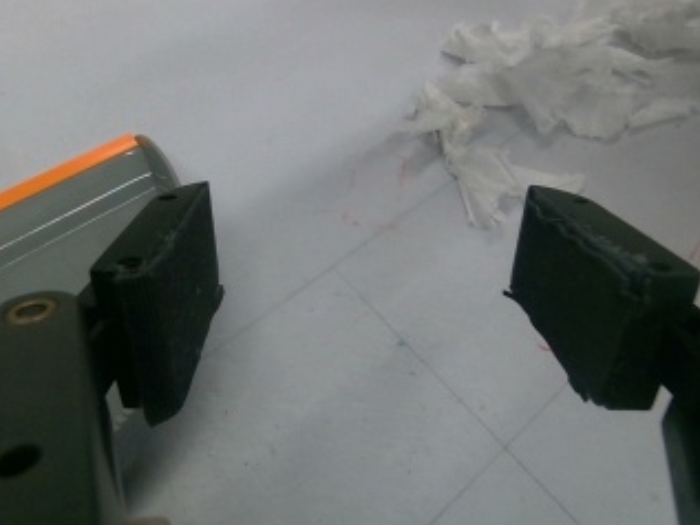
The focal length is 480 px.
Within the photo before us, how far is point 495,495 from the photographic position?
154 mm

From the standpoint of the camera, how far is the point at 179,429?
6.43 inches

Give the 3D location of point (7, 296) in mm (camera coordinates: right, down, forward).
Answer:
(-137, 14, 187)

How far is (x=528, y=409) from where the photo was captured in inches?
6.64

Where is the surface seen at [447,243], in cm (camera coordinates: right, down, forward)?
(4.1, -0.8, 20.4)

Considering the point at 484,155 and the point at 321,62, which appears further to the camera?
the point at 321,62

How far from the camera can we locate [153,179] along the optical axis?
21.7 cm

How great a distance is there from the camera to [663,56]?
26.7cm

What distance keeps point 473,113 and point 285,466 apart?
187 millimetres

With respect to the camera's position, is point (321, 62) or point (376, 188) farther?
point (321, 62)

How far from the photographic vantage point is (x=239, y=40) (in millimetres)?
273

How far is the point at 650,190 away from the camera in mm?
219

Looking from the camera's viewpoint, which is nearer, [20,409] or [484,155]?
[20,409]

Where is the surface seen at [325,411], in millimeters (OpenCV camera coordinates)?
(-9, 52, 168)

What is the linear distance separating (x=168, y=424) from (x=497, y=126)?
19.9cm

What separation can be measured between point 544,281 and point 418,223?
11.1 centimetres

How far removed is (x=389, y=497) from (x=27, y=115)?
0.250 metres

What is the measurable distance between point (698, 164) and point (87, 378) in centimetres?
26.4

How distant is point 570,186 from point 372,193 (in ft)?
0.296

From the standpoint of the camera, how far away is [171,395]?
0.085 metres

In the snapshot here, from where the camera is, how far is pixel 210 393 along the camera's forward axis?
0.170 metres

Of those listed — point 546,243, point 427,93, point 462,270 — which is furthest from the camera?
point 427,93

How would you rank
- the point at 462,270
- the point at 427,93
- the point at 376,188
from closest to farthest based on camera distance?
the point at 462,270 → the point at 376,188 → the point at 427,93
